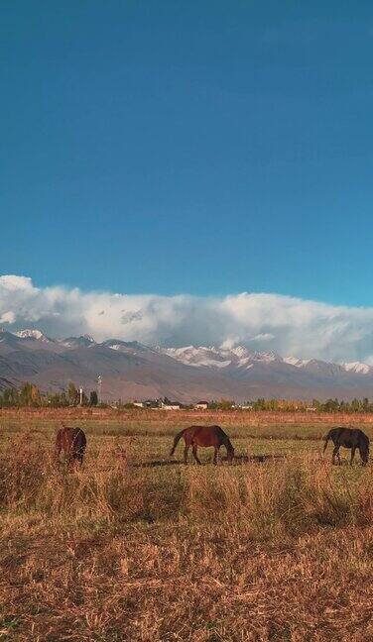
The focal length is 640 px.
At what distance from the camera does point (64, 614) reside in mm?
7004

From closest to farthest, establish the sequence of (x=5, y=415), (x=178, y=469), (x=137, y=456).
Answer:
(x=137, y=456) < (x=178, y=469) < (x=5, y=415)

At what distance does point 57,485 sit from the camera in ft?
43.8

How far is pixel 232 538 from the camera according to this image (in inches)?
396

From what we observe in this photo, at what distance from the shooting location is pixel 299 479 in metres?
13.3

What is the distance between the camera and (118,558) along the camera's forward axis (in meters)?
9.09

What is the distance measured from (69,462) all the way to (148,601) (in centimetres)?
949

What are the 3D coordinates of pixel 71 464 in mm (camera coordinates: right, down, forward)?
(-2797, 3499, 15625)

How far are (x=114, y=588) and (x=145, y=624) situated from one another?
46.3 inches

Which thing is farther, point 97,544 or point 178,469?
point 178,469

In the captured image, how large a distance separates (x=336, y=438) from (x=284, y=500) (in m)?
16.3

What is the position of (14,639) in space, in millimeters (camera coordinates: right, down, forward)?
(-1708, 3165, 6352)

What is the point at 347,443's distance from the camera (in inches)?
1089

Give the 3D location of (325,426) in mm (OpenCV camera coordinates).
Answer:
(13765, 10434, 63219)

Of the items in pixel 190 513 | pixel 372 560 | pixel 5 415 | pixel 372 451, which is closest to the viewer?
pixel 372 560

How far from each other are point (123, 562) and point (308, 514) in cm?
459

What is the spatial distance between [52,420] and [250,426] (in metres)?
19.6

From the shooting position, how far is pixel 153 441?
37.3 meters

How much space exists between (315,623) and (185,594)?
157cm

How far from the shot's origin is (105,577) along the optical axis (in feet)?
26.8

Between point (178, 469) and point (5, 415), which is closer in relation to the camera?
point (178, 469)

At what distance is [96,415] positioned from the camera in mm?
76875
